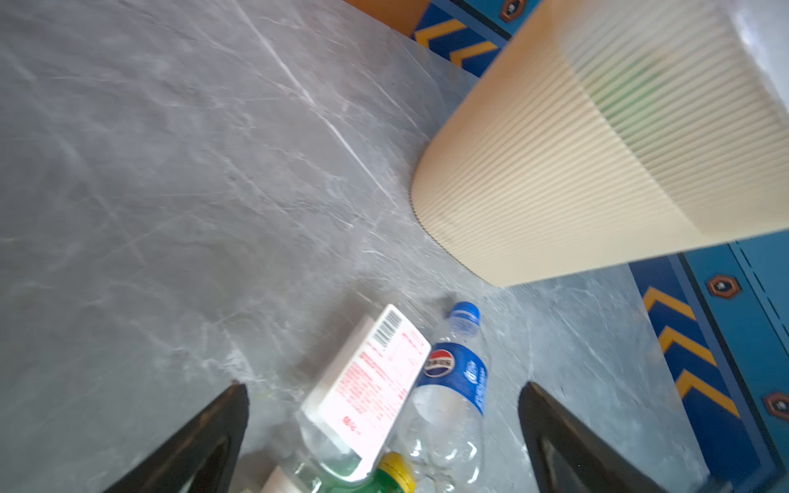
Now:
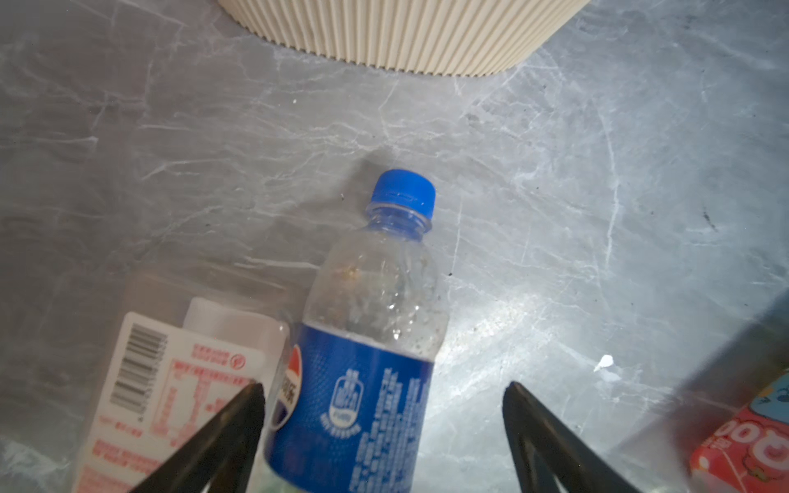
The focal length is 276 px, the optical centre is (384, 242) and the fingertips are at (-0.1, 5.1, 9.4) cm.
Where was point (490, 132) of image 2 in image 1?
[490, 308]
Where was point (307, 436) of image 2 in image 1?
[460, 377]
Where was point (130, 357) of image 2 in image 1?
[386, 321]
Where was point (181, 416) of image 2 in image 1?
[399, 356]
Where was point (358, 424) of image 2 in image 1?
[476, 381]
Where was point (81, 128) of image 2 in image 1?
[348, 218]
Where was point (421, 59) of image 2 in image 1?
[474, 267]
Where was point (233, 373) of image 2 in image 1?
[419, 348]
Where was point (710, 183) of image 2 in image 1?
[562, 373]
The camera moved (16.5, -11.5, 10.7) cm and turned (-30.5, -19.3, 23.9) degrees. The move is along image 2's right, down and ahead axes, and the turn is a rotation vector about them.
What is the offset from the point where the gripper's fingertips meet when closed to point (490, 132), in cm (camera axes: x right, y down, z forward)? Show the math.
Same point in image 1: (490, 308)
Lens distortion: small
Corrected for the turn = (490, 308) rotated by (30.5, 19.3, -23.9) degrees = (620, 67)
Disparity in x = 620 - 490 = 130 px
Pixels from centre = 620 - 384 = 236 px
Depth = (focal length * move right - pixels from centre * move ahead) / disparity = (276 * 16.5 - 236 * 10.7) / 130 = (4554 - 2525.2) / 130 = 2028.8 / 130 = 15.6 cm
Right of the camera: about 6.0 cm
Down from the camera: about -5.7 cm
Offset = (right, down, depth) - fingertips = (6.0, -5.7, 15.6) - (-0.1, 5.1, 9.4) = (6.1, -10.8, 6.2) cm
Between the fingers? no
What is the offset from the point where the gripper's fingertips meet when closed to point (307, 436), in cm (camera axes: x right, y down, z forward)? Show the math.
Same point in image 1: (460, 377)
Lens distortion: small
Corrected for the turn = (460, 377) rotated by (30.5, 19.3, -23.9) degrees = (588, 166)
Disparity in x = 588 - 307 = 281 px
Pixels from centre = 588 - 384 = 204 px
Depth = (focal length * move right - pixels from centre * move ahead) / disparity = (276 * 16.5 - 204 * 10.7) / 281 = (4554 - 2182.8) / 281 = 2371.2 / 281 = 8.4 cm
Right of the camera: about -2.4 cm
Down from the camera: about 5.6 cm
Offset = (right, down, depth) - fingertips = (-2.4, 5.6, 8.4) - (-0.1, 5.1, 9.4) = (-2.3, 0.5, -1.0) cm
Between the fingers? maybe
